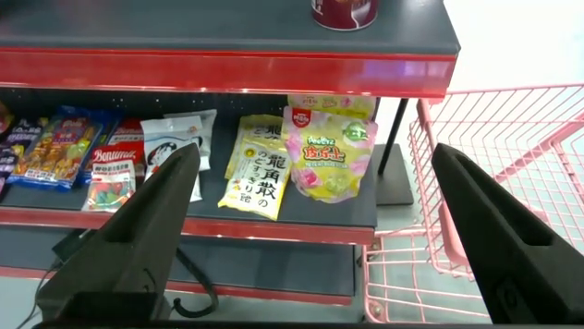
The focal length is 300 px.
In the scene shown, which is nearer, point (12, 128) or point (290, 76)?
point (290, 76)

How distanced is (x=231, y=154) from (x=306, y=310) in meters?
0.59

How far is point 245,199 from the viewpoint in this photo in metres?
0.64

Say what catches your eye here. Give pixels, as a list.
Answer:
- pink wire cart (543, 151)

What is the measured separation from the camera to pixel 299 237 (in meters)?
0.65

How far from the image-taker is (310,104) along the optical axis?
55.5cm

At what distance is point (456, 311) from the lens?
916 mm

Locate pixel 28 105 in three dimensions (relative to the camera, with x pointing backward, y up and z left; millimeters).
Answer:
(-823, 160, 717)

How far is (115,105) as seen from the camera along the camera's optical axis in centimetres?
79.7

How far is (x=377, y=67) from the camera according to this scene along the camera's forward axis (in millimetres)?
282

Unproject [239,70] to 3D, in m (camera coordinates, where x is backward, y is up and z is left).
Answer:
(-0.293, 0.090, 0.051)

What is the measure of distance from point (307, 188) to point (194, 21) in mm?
396

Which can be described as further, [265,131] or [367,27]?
[265,131]

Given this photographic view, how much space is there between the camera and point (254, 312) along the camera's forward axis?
98.1cm

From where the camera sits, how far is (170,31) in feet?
0.98

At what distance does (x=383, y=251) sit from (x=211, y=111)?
0.68 metres

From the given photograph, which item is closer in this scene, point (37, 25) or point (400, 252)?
point (37, 25)

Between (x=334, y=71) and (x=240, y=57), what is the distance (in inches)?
3.53
